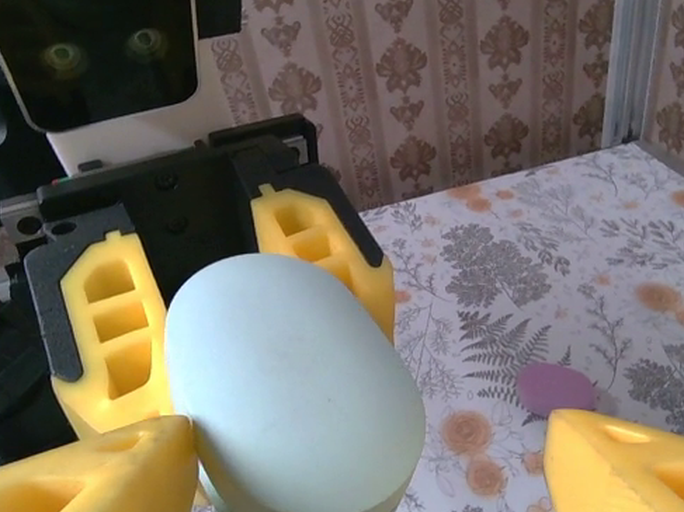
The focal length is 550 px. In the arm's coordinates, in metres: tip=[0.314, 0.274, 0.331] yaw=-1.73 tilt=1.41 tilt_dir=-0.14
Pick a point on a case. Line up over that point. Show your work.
Case: pixel (291, 399)
Where the gripper would land: (372, 438)
Error right in the picture ≈ -0.013 m
Error up in the picture ≈ 0.004 m
Picture right, in the arm's axes = (cos(yaw), sin(yaw)) = (cos(-1.73), sin(-1.73)) = (-0.159, -0.987)
Picture up, in the arm's axes = (-sin(yaw), cos(yaw)) = (0.987, -0.159)
Move = error right * picture right + error up * picture up = -0.013 * (-0.159, -0.987) + 0.004 * (0.987, -0.159) = (0.006, 0.012) m
Goal = tip + move = (0.314, 0.274) + (0.006, 0.012) = (0.320, 0.286) m
Length of the move = sqrt(0.006^2 + 0.012^2) = 0.013 m
Lined up already (within 0.02 m)? 0.013 < 0.02, so yes
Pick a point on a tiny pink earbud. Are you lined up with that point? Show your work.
Tiny pink earbud: pixel (555, 387)
Where the gripper would land: (372, 438)
Error right in the picture ≈ 0.114 m
Error up in the picture ≈ 0.231 m
Picture right, in the arm's axes = (cos(yaw), sin(yaw)) = (cos(-1.73), sin(-1.73)) = (-0.159, -0.987)
Picture up, in the arm's axes = (-sin(yaw), cos(yaw)) = (0.987, -0.159)
Move = error right * picture right + error up * picture up = 0.114 * (-0.159, -0.987) + 0.231 * (0.987, -0.159) = (0.210, -0.149) m
Goal = tip + move = (0.314, 0.274) + (0.210, -0.149) = (0.524, 0.125) m
Length of the move = sqrt(0.210^2 + (-0.149)^2) = 0.257 m
Lined up (within 0.02 m)? 0.257 >= 0.02, so no
